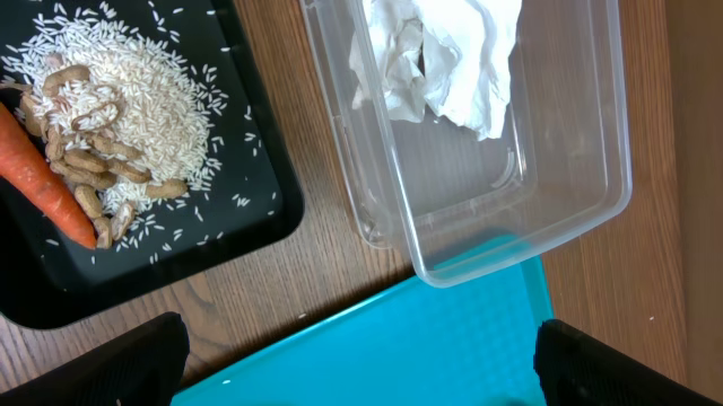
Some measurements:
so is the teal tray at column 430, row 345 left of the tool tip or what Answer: no
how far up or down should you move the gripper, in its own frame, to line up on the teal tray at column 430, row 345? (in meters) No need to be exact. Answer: 0.21 m down
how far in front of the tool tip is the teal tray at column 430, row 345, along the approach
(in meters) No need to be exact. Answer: 0.19 m
